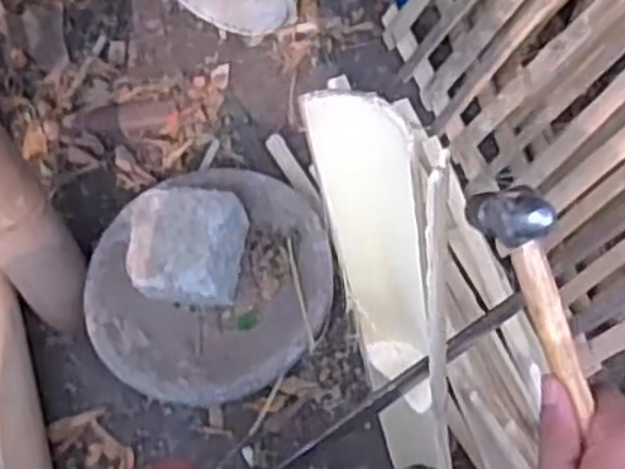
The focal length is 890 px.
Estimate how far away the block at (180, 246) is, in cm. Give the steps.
Endpoints: (127, 246), (245, 246)
Physical size ≈ 11.8 cm
Size in the image = 245 - 127 = 118 px
Depth = focal length · physical size / size in the image = 890 · 11.8 / 118 = 89.0 cm
